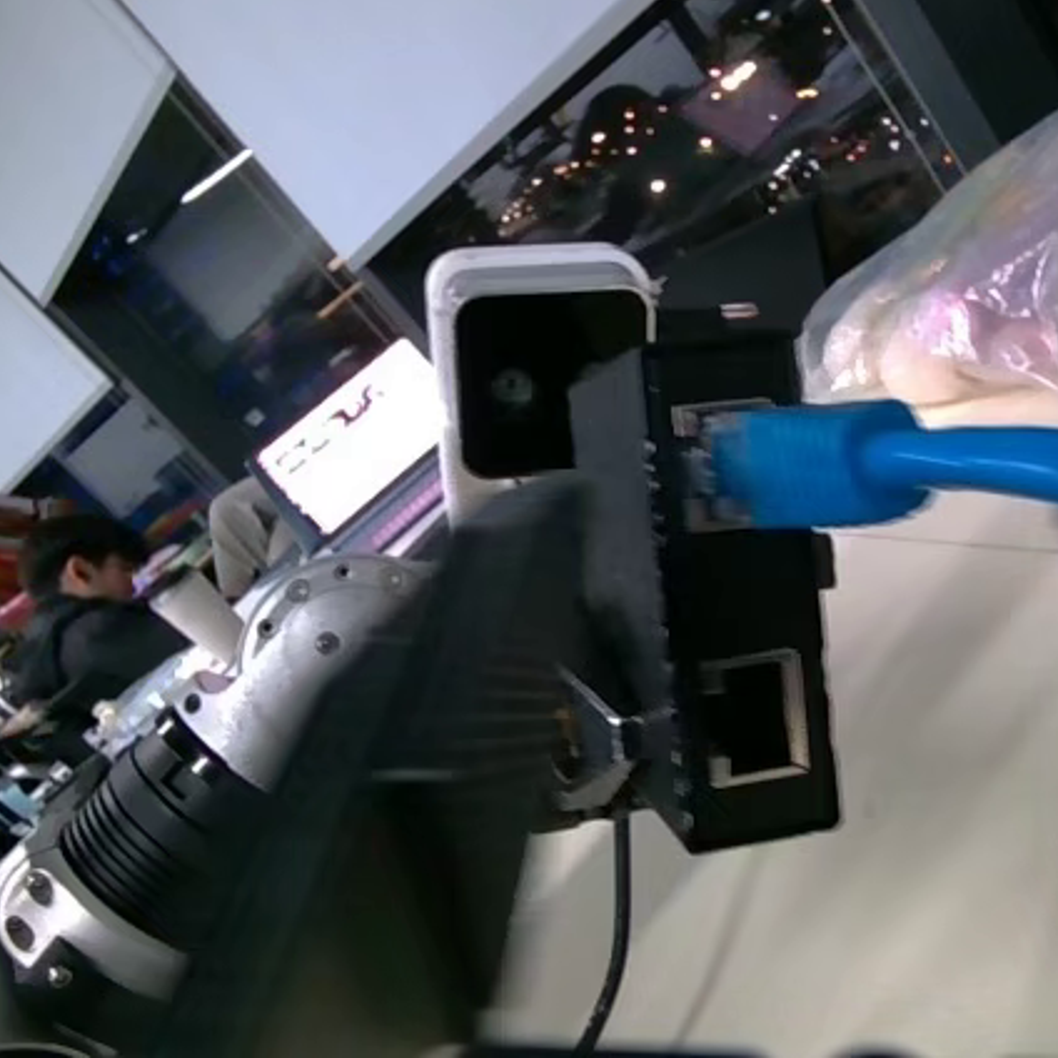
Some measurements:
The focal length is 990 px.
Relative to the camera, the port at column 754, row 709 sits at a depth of 12.8 centimeters.
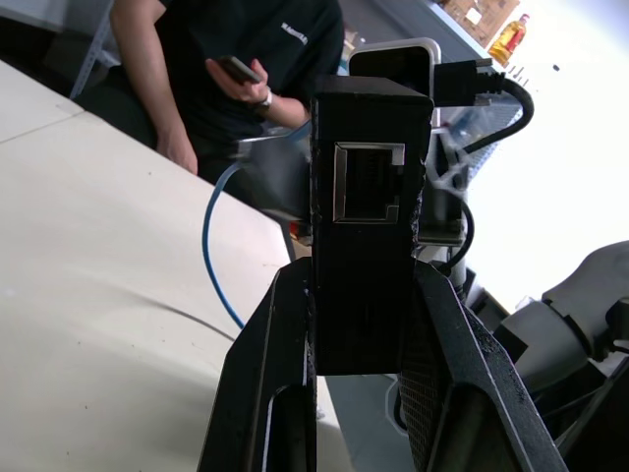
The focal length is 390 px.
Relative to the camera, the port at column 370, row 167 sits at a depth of 7.8 centimeters.
